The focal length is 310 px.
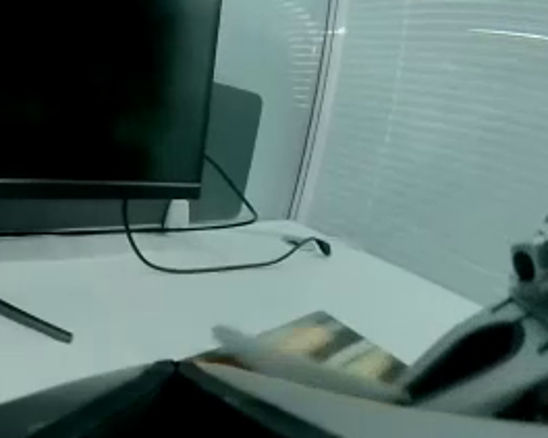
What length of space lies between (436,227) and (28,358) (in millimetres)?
668

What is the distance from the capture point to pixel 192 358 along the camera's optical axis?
24.3 centimetres

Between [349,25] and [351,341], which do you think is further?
[349,25]

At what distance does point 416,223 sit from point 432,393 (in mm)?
521

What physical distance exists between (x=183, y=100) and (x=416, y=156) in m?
0.509

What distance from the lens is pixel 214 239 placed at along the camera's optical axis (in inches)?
20.59

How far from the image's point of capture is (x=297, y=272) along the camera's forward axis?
19.01 inches

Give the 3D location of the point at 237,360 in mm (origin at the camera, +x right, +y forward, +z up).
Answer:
(-26, 255, -120)

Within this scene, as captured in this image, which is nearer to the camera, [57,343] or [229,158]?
[57,343]

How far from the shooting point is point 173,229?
498mm

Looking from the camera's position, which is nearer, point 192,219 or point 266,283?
point 266,283

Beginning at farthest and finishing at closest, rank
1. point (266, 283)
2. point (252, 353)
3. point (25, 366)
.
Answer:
1. point (266, 283)
2. point (252, 353)
3. point (25, 366)

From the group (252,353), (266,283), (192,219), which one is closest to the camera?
(252,353)

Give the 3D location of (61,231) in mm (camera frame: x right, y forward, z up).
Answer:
(-294, 369, -20)

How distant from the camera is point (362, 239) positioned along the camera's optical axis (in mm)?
717

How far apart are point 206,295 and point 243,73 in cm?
42.0

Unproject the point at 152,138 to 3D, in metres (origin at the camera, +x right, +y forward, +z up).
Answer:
(-0.109, 0.269, 0.077)

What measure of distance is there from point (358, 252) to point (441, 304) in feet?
0.657

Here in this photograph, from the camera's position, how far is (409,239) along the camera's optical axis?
65.2 cm

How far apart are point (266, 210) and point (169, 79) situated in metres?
0.493

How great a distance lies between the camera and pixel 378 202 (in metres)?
0.690

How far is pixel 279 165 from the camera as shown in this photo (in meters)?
0.717

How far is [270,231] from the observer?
0.655 m
